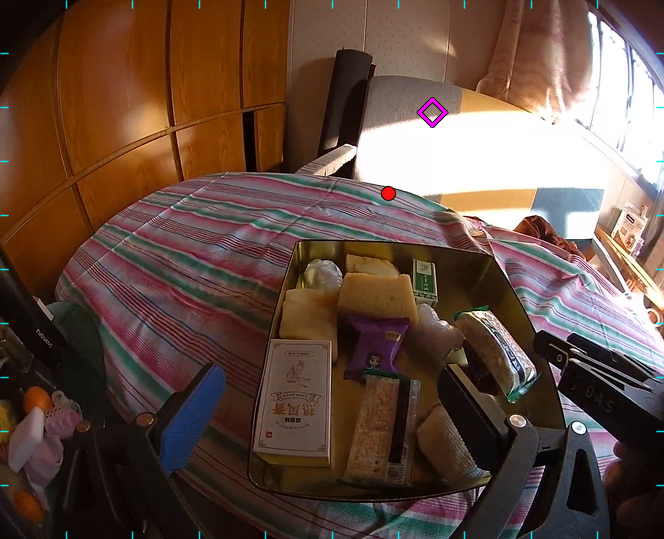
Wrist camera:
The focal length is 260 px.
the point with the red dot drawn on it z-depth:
0.50 metres
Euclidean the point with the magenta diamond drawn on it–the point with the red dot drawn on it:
0.59 metres
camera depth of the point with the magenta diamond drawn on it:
0.74 metres
